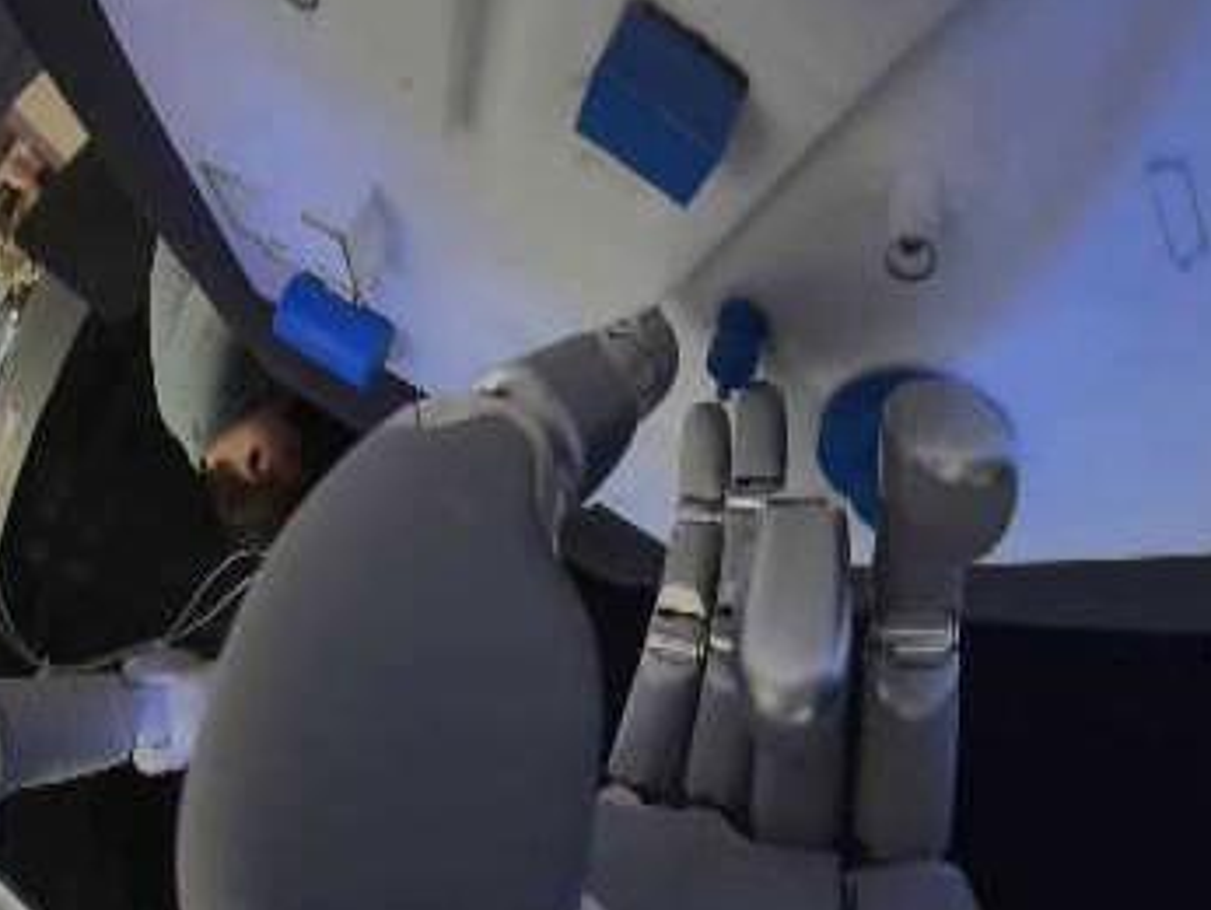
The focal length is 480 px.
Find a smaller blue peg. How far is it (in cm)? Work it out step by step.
Location: (736, 334)
Endpoints: (724, 397), (748, 302)
Size in the image = √((748 - 724)² + (397 - 302)²) = 98 px
Real size ≈ 2.4 cm
Depth = focal length × real size / size in the image = 480 × 2.4 / 98 = 11.8 cm
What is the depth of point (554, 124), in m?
0.09
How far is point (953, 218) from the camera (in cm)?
7.1
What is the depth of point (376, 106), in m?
0.10
